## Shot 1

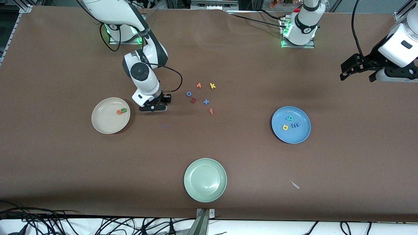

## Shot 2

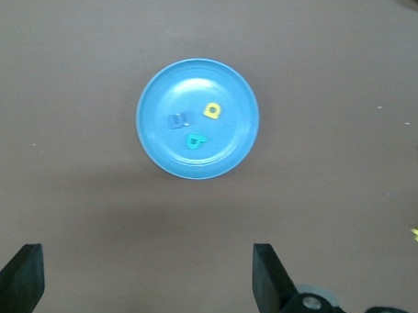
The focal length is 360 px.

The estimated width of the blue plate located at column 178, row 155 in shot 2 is 200 millimeters.
